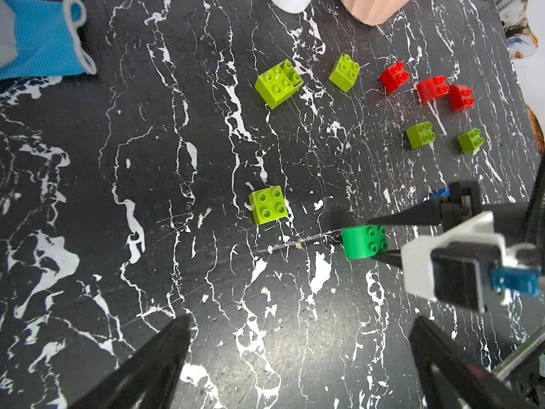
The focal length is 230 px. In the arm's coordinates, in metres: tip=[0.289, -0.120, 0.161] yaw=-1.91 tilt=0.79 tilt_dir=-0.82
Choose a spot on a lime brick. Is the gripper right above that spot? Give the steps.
Lime brick: pixel (268, 205)
Going straight down, the gripper lands at: (238, 285)
Gap right in the picture ≈ 0.022 m
Gap up in the picture ≈ 0.073 m
Picture right, in the arm's axes = (cos(yaw), sin(yaw)) = (cos(-1.91), sin(-1.91)) = (-0.333, -0.943)
Picture up, in the arm's axes = (-sin(yaw), cos(yaw)) = (0.943, -0.333)
Move = gap right × picture right + gap up × picture up = 0.022 × (-0.333, -0.943) + 0.073 × (0.943, -0.333) = (0.062, -0.045) m
Goal = tip + move = (0.289, -0.120) + (0.062, -0.045) = (0.351, -0.165) m
Length of the move = √(0.062² + (-0.045)²) = 0.077 m
Lined up (within 0.02 m)? 0.077 ≥ 0.02, so no
